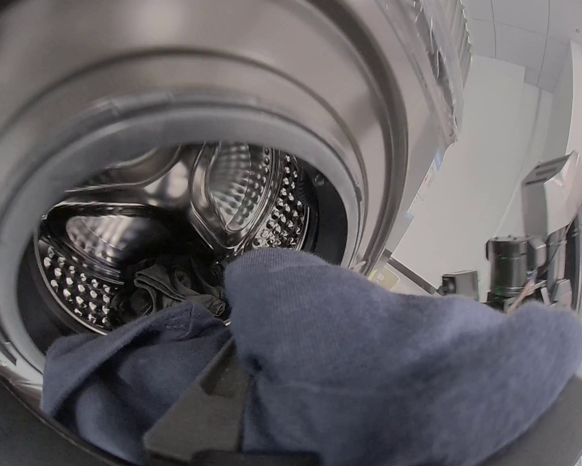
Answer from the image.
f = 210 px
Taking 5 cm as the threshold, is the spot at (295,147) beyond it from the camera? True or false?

True.

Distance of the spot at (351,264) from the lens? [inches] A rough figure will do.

It's about 10 in away.

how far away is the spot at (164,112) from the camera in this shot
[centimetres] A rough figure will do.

Depth: 6 cm.

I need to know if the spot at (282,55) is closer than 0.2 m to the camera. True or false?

True.

